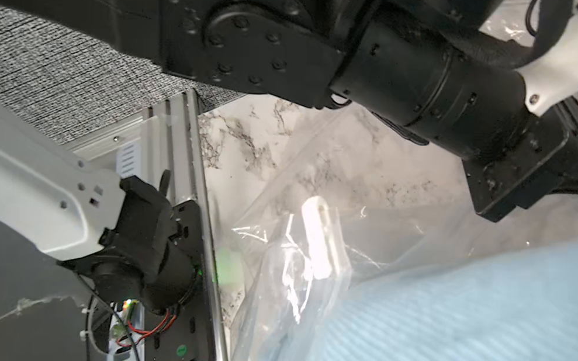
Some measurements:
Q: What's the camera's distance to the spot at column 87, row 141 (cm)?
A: Around 70.1cm.
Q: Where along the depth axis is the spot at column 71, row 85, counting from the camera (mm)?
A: 644mm or so.
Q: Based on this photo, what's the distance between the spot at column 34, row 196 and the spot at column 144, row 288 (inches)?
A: The distance is about 5.4in.
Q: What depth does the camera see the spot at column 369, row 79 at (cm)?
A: Approximately 18.5cm.
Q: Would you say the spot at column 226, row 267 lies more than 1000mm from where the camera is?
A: No
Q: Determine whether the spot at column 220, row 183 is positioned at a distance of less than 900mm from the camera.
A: Yes
